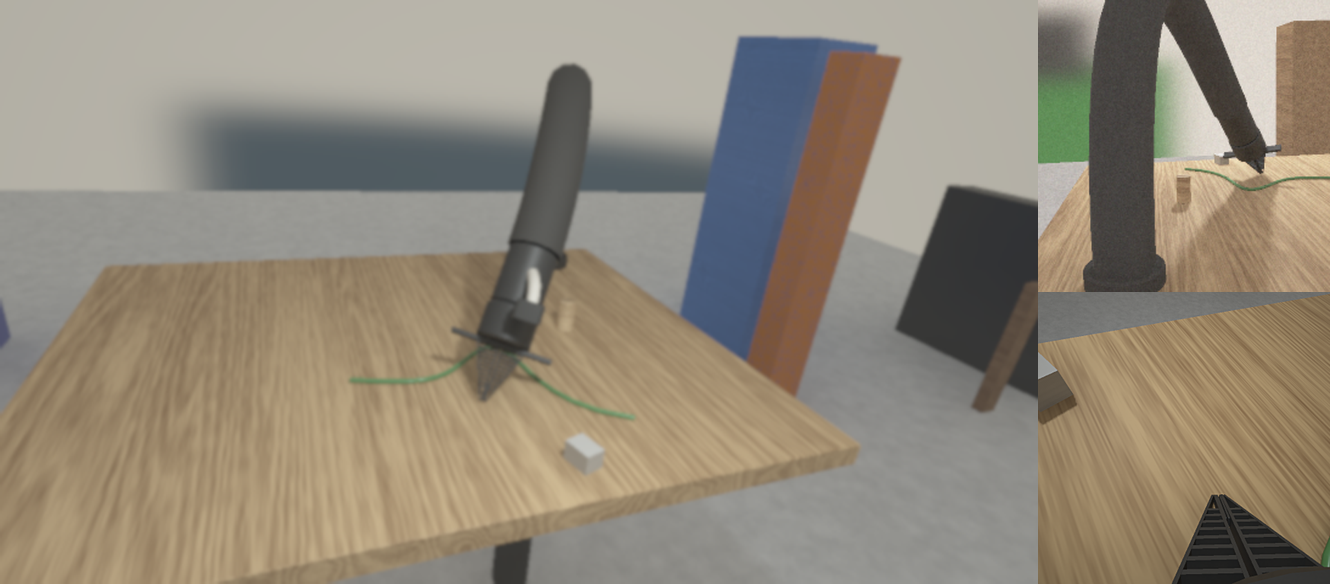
(1) What's the range from the camera to the point at (1293, 510) (inches)?
Solution: Looks like 4.3 inches.
(2) ok so the point at (1261, 456) and the point at (1313, 330), which one is further away from the camera in this shot
Solution: That would be the point at (1313, 330).
(3) The point at (1296, 437) from the point at (1313, 330), distance (inches)?
Solution: Just about 8.0 inches.
(4) How far off is the point at (1316, 378) from the point at (1068, 305) (inches)?
Solution: Straight line: 83.8 inches.
(5) Which is closest to the camera between the point at (1316, 378) and the point at (1151, 470)?
Solution: The point at (1151, 470), by the look of it.
(6) Going by depth from the camera, is the point at (1296, 437) the nearer one relative to the point at (1068, 305)? Reply YES or NO.
Solution: YES
